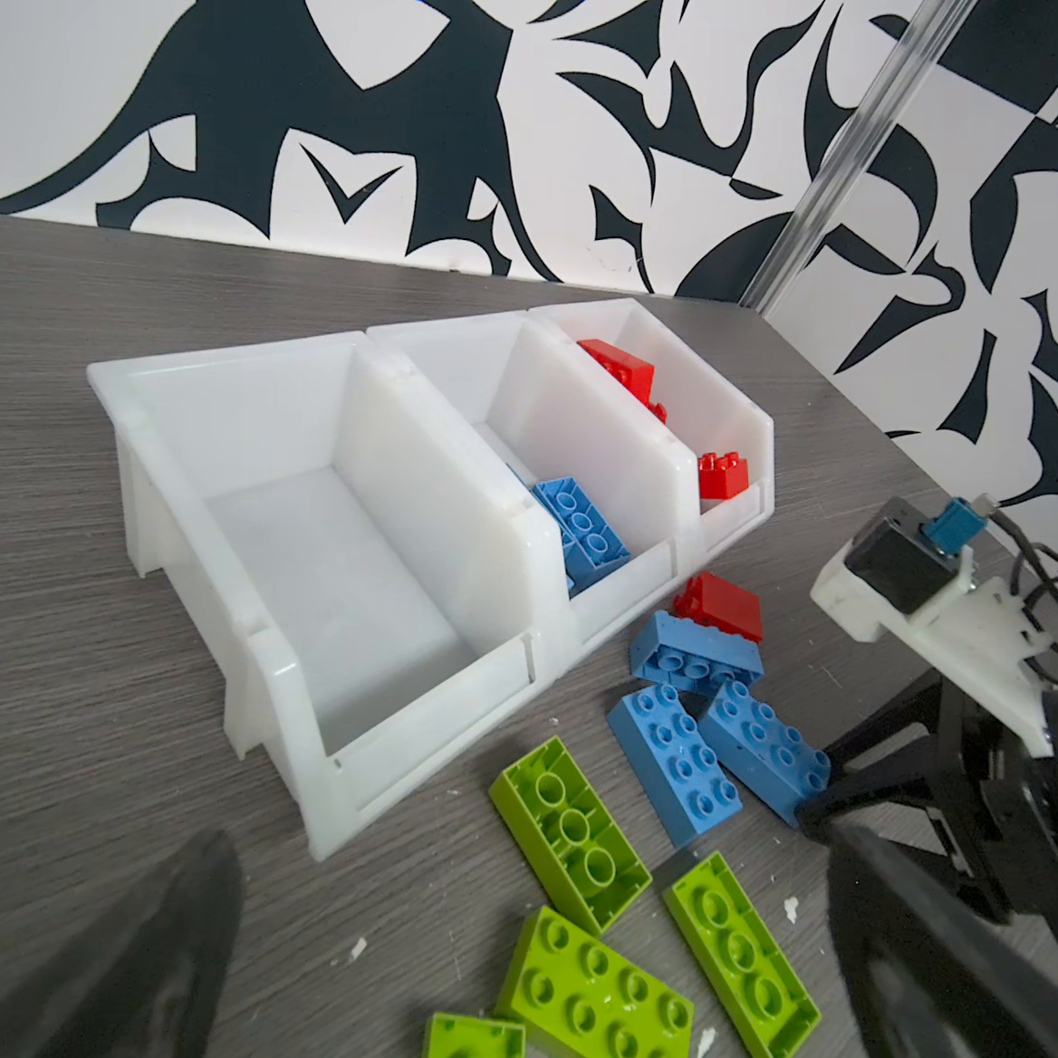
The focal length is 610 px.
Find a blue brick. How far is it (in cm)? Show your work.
Position in the image: (695, 798)
Opposite edges: (640, 780), (705, 744)
Span in the image = sqrt((705 - 640)^2 + (780 - 744)^2) = 74 px
Actual span: about 3.5 cm
Distance = focal length * actual span / span in the image = 610 * 3.5 / 74 = 28.9 cm
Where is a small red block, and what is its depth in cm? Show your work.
Position in the image: (713, 601)
Opposite edges: (682, 591), (761, 617)
Span in the image = sqrt((761 - 682)^2 + (617 - 591)^2) = 83 px
Actual span: about 4.8 cm
Distance = focal length * actual span / span in the image = 610 * 4.8 / 83 = 35.3 cm
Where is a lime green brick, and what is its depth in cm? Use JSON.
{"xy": [749, 971], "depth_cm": 24.2}
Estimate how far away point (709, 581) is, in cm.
36.4
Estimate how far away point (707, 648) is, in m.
0.326
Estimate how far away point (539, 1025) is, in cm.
19.8
